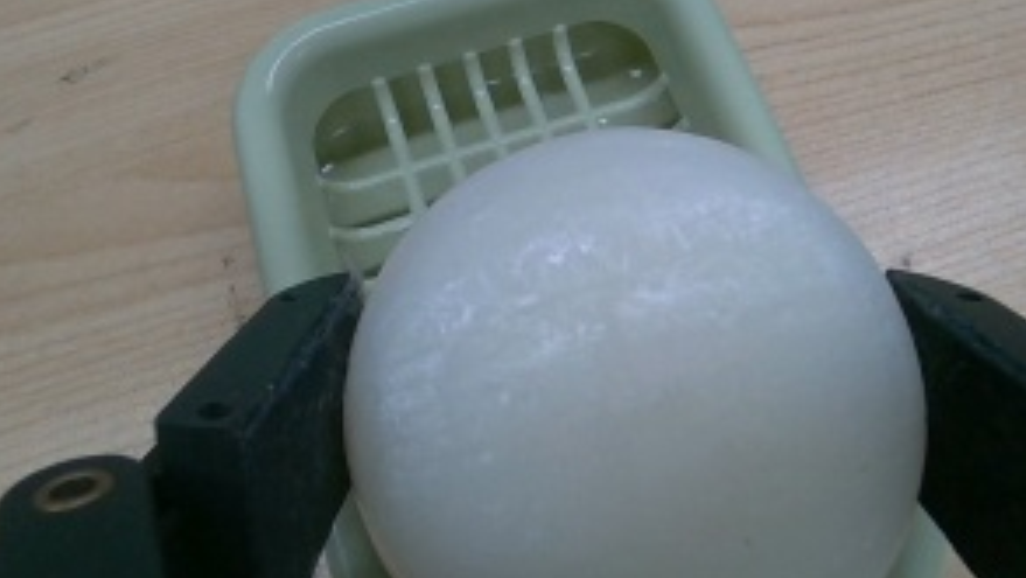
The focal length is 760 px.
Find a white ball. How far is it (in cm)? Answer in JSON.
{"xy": [635, 415], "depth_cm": 7.2}
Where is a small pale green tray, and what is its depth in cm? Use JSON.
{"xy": [562, 40], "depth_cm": 14.3}
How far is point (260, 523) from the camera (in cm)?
6.8
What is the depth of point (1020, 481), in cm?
7.3
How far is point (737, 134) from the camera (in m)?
0.12
